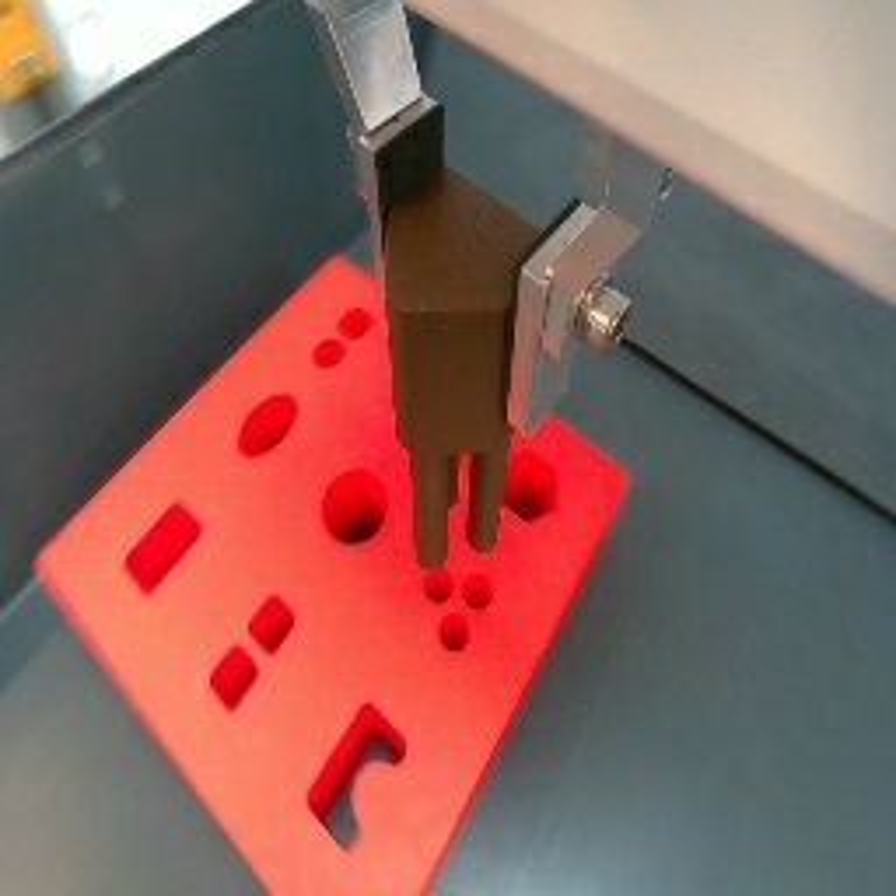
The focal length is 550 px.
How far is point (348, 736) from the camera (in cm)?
25.1
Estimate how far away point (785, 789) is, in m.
0.284
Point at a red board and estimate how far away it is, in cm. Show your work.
Location: (250, 579)
Opposite edges: (173, 420), (502, 734)
Apparent size = sqrt((502 - 173)^2 + (734 - 420)^2) = 455 px
Physical size ≈ 22.5 cm
Distance = focal length * physical size / apparent size = 550 * 22.5 / 455 = 27.2 cm
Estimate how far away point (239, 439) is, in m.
0.315
